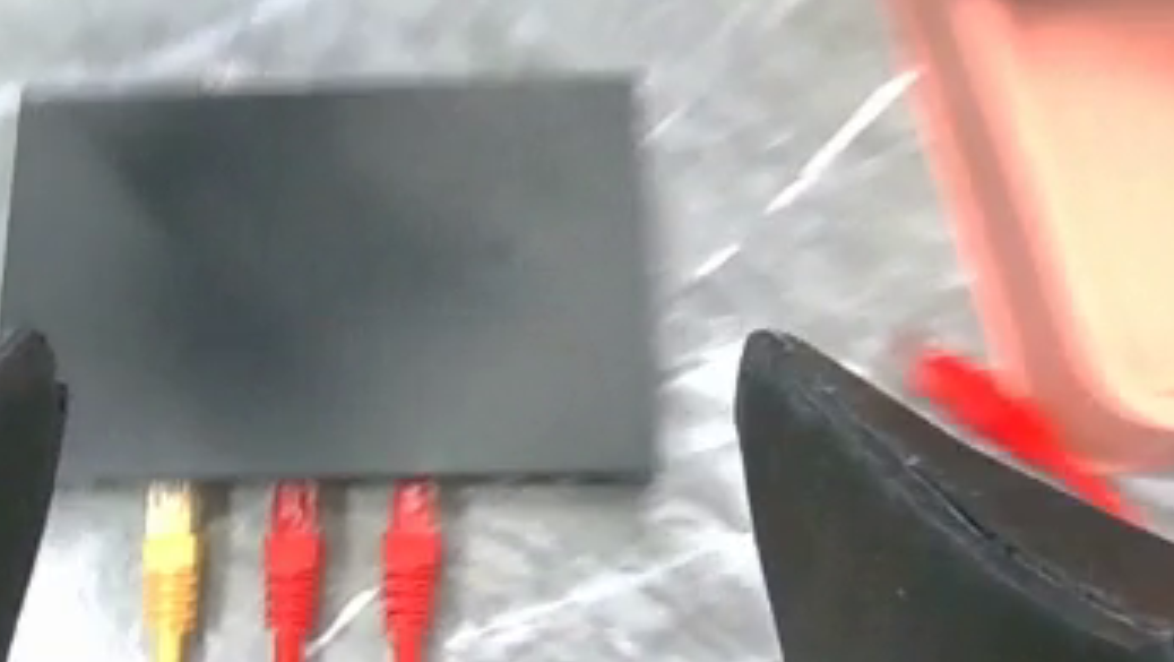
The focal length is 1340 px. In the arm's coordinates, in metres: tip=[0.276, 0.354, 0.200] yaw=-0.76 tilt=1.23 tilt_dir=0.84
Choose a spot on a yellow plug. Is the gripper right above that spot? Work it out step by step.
Yellow plug: at (174, 548)
Going straight down, the gripper lands at: (487, 545)
Offset right in the image ≈ -0.073 m
Offset up in the image ≈ -0.003 m
Image right, in the arm's axes = (cos(yaw), sin(yaw)) = (cos(-0.76), sin(-0.76)) = (0.725, -0.689)
Image up, in the arm's axes = (-sin(yaw), cos(yaw)) = (0.689, 0.725)
Move = offset right · image right + offset up · image up = -0.073 · (0.725, -0.689) + (-0.003) · (0.689, 0.725) = (-0.055, 0.048) m
New position = tip + move = (0.276, 0.354) + (-0.055, 0.048) = (0.221, 0.402) m
Length of the move = √((-0.055)² + 0.048²) = 0.073 m
Lined up (within 0.02 m)? 0.073 ≥ 0.02, so no
